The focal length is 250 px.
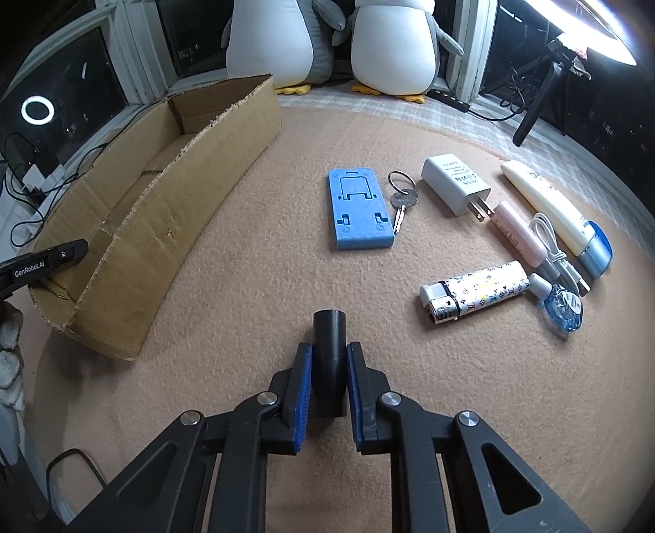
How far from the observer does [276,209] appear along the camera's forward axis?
0.580 ft

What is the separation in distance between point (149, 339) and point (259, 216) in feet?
0.384

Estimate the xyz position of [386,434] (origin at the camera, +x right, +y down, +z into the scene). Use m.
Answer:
(0.017, 0.045, 0.064)

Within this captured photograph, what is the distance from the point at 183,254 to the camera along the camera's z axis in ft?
0.499

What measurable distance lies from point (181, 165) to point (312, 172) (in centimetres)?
10.8

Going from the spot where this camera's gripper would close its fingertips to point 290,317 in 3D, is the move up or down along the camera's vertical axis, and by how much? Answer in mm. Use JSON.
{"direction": "up", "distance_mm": 18}

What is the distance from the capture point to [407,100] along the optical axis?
27.7cm

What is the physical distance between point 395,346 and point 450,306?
0.037 m

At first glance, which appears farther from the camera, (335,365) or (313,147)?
(313,147)

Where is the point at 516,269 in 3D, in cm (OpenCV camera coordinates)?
(12.6, -1.0, 13.6)

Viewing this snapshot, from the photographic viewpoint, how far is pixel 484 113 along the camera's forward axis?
0.272 meters

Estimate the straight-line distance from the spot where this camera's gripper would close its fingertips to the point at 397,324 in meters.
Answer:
0.040

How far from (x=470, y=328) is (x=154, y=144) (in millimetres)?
369

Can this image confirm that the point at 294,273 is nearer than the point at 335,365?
No

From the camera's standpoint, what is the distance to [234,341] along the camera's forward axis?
0.134 metres

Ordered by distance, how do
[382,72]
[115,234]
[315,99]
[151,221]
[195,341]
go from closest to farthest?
[115,234], [151,221], [195,341], [382,72], [315,99]

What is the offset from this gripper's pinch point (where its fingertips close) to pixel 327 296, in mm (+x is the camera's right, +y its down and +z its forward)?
(-2, -30, 15)

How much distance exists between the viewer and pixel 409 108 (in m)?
0.265

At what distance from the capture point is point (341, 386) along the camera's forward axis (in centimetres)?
10.6

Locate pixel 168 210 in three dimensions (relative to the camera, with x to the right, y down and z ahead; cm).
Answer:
(-9.4, -4.3, 12.1)

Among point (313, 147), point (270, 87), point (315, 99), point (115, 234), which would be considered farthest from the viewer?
point (315, 99)

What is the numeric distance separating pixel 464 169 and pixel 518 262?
8.3cm

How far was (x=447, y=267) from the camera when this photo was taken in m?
0.150

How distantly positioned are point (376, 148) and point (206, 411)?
24.7 cm

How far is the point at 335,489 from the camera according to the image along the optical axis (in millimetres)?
96

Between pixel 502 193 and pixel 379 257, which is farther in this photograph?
pixel 502 193

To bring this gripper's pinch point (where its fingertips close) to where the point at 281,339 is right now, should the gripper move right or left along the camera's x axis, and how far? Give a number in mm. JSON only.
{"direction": "left", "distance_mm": 27}
